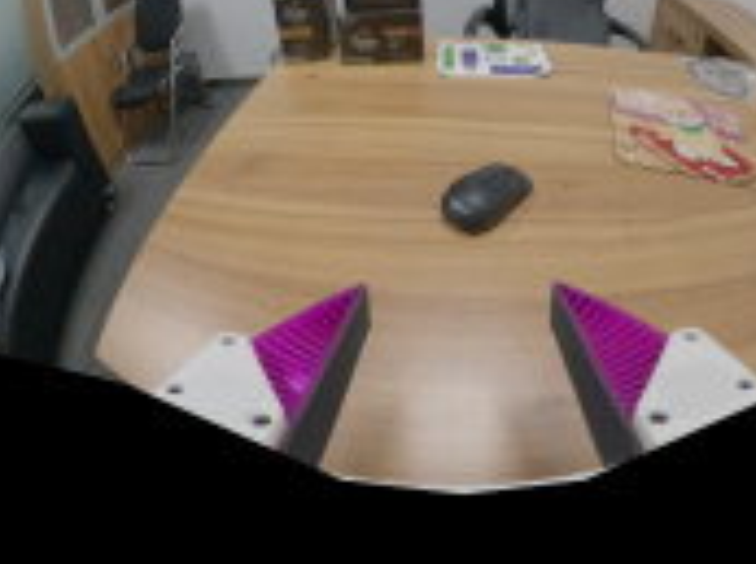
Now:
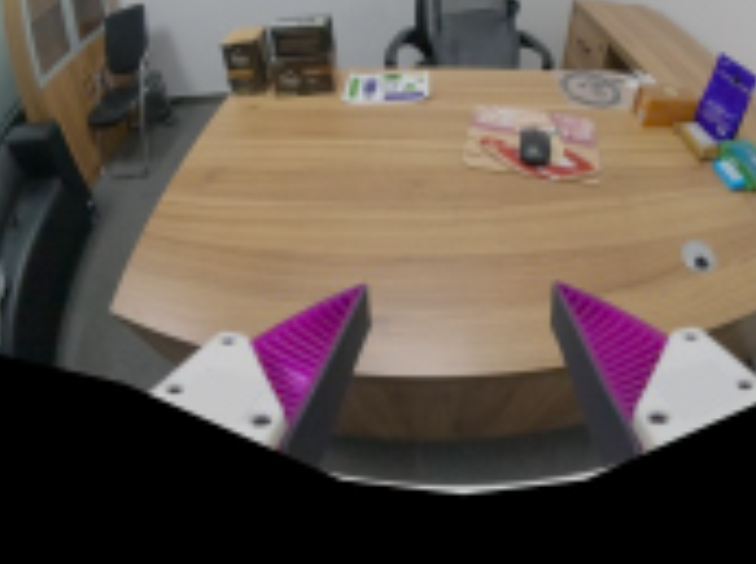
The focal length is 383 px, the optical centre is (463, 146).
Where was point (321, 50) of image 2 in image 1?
[409, 4]
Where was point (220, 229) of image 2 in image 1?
[264, 246]
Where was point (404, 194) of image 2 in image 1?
[551, 199]
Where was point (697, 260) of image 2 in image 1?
out of view
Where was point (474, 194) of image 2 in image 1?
[642, 200]
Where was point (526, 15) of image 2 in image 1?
[603, 3]
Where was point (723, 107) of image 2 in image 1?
out of view
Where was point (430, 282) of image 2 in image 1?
hidden
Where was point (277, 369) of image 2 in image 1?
on the gripper
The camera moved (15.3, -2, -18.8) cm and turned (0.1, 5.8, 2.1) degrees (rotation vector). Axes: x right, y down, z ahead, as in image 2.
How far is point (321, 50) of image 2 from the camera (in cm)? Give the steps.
In image 1: (409, 4)
Lens distortion: too large to triangulate
Depth by eye ≈ 78.1 cm
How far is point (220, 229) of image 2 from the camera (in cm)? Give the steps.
In image 1: (264, 246)
Lens distortion: too large to triangulate
Depth by eye ≈ 51.3 cm
